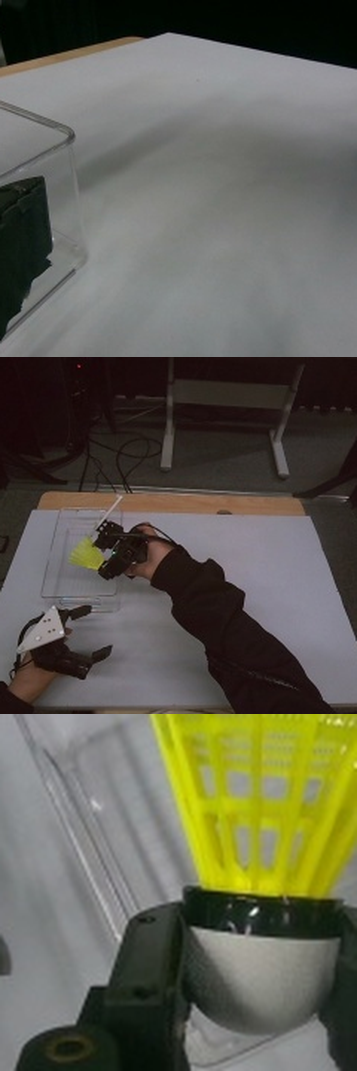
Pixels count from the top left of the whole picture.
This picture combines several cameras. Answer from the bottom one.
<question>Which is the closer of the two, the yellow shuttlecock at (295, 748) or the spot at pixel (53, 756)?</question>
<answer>The yellow shuttlecock at (295, 748), it seems.</answer>
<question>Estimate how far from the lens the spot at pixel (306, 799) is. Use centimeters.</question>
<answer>Maybe 8cm.</answer>
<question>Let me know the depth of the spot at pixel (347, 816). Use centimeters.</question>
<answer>That's 8cm.</answer>
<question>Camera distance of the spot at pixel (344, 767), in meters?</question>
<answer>That's 0.07m.</answer>
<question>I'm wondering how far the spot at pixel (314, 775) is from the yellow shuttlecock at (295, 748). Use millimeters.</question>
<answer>I'd say 4mm.</answer>
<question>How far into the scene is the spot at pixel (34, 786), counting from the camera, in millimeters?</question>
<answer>Approximately 269mm.</answer>
